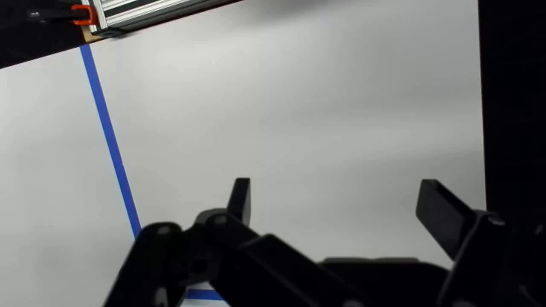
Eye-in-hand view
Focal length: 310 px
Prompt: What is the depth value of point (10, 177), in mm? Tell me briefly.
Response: Around 713 millimeters.

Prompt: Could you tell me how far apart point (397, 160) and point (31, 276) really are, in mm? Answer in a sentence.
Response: That's roughly 909 millimeters.

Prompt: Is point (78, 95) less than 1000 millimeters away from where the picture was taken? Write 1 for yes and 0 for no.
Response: 1

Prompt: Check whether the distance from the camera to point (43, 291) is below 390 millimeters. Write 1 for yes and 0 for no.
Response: 0

